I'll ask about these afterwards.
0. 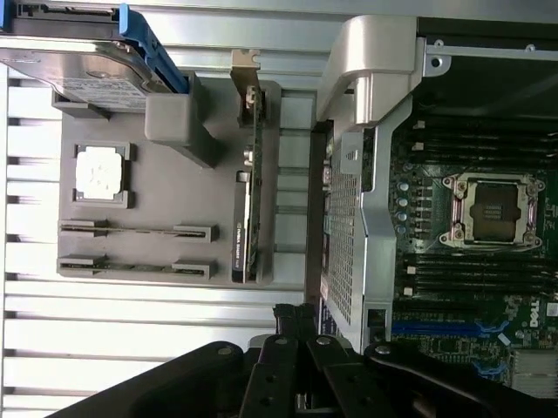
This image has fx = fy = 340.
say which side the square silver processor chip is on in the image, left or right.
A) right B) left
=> B)
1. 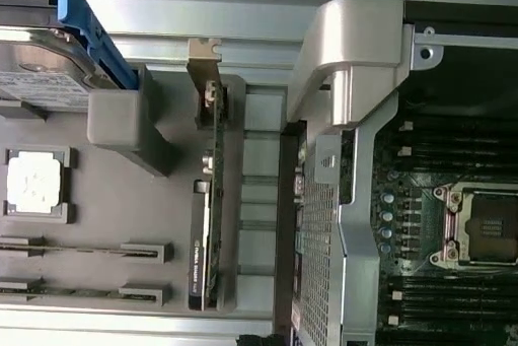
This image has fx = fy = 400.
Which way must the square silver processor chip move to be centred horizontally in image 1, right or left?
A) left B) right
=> B)
